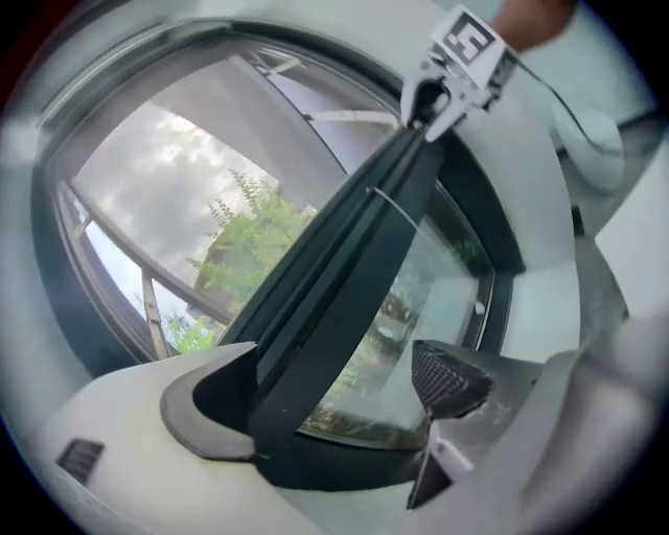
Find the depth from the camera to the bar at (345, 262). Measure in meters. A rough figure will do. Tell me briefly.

The camera is separated from the bar at (345, 262) by 0.17m.

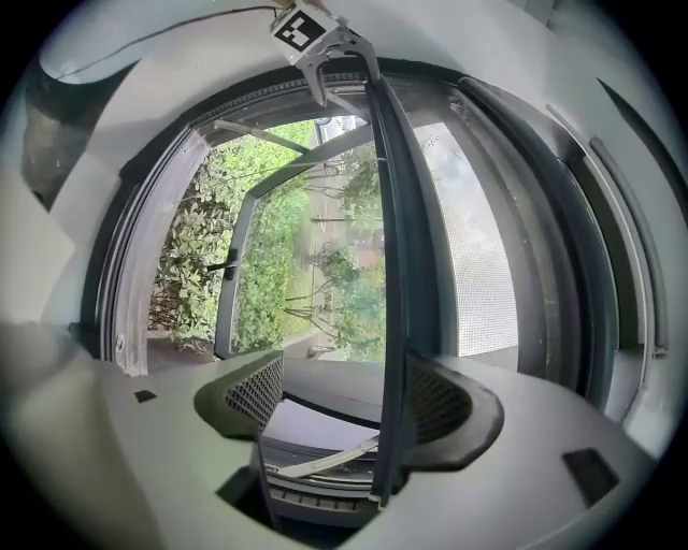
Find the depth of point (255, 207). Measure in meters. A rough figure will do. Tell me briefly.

The camera is separated from point (255, 207) by 0.58m.

